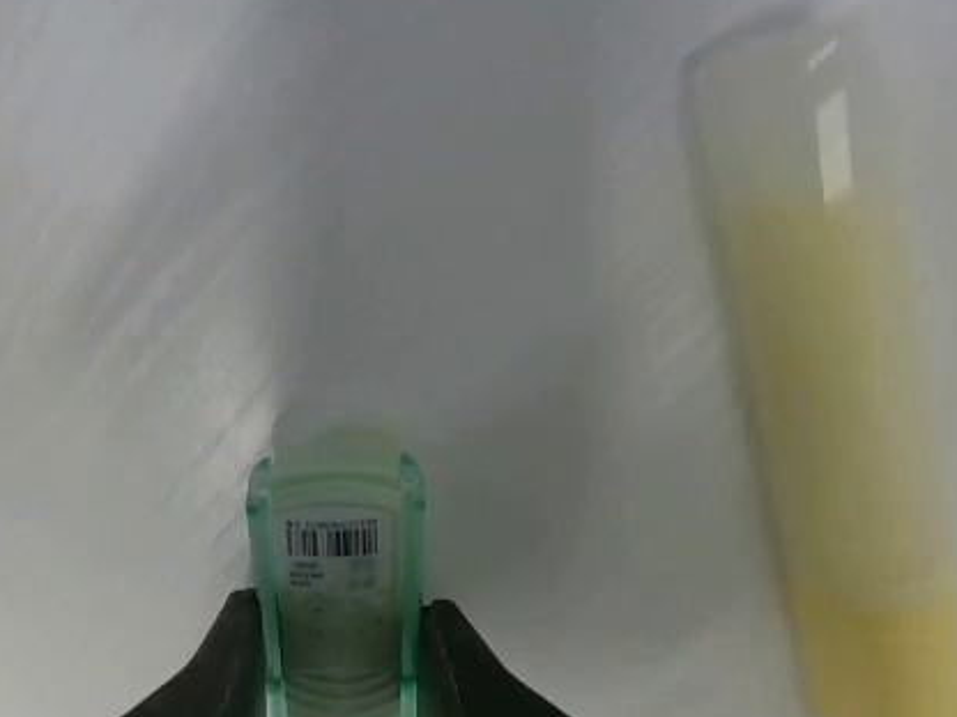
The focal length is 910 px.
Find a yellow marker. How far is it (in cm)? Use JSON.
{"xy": [831, 437], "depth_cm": 13.1}
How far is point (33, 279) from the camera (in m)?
0.132
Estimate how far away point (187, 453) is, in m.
0.141
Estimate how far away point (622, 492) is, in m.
0.138
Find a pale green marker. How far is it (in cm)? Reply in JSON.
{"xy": [346, 543], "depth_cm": 13.3}
